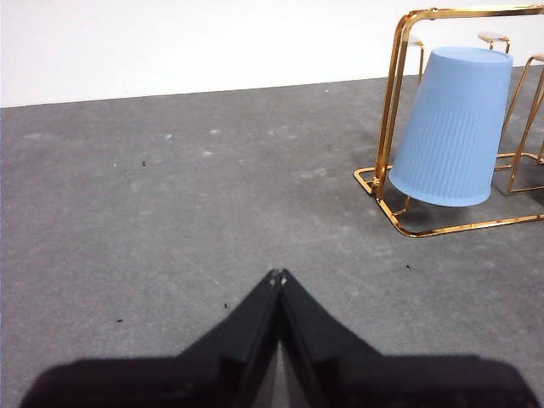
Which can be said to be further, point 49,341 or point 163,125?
point 163,125

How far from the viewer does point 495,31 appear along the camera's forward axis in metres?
0.78

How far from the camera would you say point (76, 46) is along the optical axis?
25.05 inches

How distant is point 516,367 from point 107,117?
60.6 centimetres

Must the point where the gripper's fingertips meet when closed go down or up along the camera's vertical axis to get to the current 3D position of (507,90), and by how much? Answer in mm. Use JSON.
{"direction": "up", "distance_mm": 110}

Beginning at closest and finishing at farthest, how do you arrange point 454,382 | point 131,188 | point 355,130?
point 454,382, point 131,188, point 355,130

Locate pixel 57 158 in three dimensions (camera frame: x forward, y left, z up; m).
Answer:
(0.490, 0.279, 0.058)

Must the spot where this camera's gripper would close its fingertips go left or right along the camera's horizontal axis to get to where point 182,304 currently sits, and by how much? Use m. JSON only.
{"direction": "left", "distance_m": 0.071}

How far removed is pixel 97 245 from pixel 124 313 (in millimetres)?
91

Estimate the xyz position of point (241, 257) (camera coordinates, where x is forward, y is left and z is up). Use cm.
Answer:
(32.7, 3.1, -4.5)

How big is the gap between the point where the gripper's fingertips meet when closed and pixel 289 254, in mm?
198

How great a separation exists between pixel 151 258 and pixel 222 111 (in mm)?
358

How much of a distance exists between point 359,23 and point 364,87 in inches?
4.57

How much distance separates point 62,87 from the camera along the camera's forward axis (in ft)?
2.17

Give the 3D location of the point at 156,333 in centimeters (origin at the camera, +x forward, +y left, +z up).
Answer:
(26.4, 8.3, -8.8)

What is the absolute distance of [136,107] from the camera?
649 mm

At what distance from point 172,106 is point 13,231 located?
1.157ft

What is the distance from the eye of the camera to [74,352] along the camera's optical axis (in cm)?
25.3

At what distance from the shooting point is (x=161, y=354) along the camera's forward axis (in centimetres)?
25.1

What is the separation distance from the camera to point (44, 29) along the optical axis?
61.4 cm

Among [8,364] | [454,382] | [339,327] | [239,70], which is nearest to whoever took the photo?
[454,382]

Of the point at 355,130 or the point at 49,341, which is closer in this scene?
the point at 49,341

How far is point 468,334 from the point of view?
10.21 inches

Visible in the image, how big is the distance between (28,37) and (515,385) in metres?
0.77

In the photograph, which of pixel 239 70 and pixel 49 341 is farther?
pixel 239 70

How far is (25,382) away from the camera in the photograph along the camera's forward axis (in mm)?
235

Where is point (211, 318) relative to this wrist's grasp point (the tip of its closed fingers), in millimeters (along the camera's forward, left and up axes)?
(141, 47, -54)
